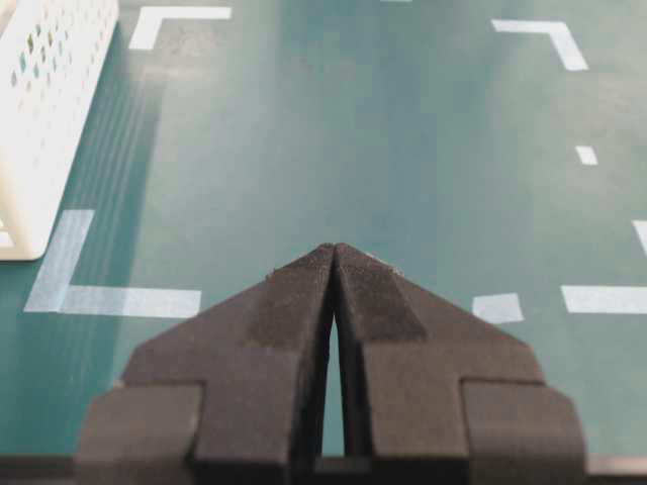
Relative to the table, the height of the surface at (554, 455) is 20.9 cm.
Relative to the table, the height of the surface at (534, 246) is 0.0 cm.
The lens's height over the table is 26.5 cm.
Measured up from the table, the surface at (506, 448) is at 20.9 cm.
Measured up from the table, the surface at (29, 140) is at 5.8 cm.
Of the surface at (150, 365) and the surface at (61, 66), the surface at (61, 66) is lower.
